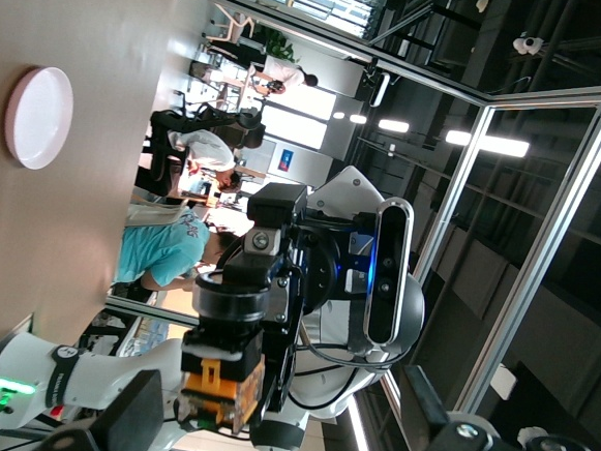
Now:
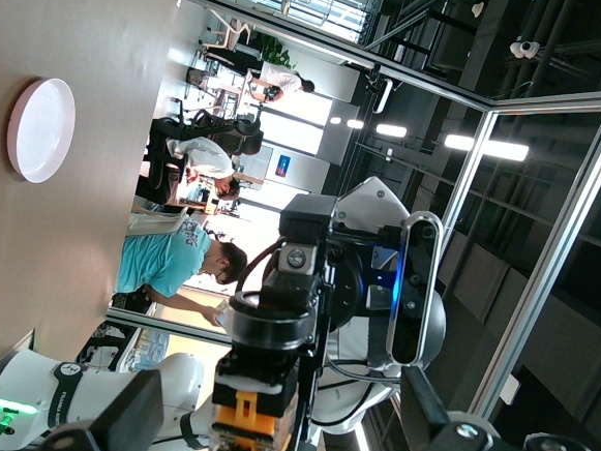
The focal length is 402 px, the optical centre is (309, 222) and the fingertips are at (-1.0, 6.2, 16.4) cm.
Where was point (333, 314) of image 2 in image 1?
[308, 297]
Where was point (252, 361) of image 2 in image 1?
[216, 332]
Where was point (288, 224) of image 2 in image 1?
[255, 210]
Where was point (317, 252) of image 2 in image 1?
[281, 235]
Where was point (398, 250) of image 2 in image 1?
[373, 236]
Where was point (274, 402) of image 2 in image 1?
[235, 368]
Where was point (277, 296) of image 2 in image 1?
[239, 273]
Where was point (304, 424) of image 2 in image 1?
[275, 396]
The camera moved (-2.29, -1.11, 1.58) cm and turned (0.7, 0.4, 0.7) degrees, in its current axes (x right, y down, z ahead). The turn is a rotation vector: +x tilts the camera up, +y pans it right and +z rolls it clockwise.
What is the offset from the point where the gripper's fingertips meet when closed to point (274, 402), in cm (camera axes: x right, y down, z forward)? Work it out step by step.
Match in image 1: (235, 368)
Lens distortion: small
Corrected for the turn = (235, 368) rotated by (-0.7, -0.4, -0.7) degrees = (234, 375)
Shift in x = 234 - 274 = -40 px
Pixels from centre = 234 - 309 = -75 px
Depth = (focal length · move right - pixels from centre · move ahead) / shift = (402 · (-2.29) - (-75) · 1.58) / (-40) = (-920.58 - (-118.5)) / (-40) = -802.08 / (-40) = 20.1 cm
Right of the camera = (x - centre x) · depth / focal length = (274 - 309) · 20.1 / 402 = -1.8 cm
Down from the camera = (y - centre y) · depth / focal length = (402 - 222) · 20.1 / 402 = 9.0 cm
Offset = (right, down, depth) - fingertips = (-1.8, 9.0, 20.1) - (-1.0, 6.2, 16.4) = (-0.8, 2.8, 3.7) cm
Would closing now pinch that exact spot? no
